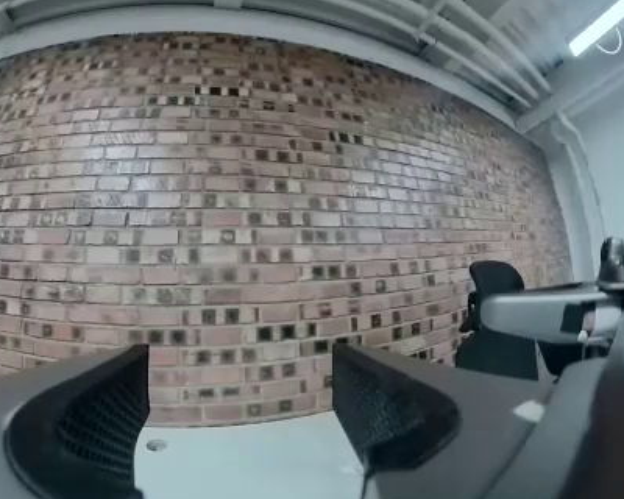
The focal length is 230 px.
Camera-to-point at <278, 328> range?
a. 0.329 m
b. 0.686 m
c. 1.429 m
b
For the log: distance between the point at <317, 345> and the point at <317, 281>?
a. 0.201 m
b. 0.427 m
a
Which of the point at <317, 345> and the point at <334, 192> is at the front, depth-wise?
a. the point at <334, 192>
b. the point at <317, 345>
b
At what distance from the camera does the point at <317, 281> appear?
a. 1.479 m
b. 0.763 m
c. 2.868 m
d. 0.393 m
b
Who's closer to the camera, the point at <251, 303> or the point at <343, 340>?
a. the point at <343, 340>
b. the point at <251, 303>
b
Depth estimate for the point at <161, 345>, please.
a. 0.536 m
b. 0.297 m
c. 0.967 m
a
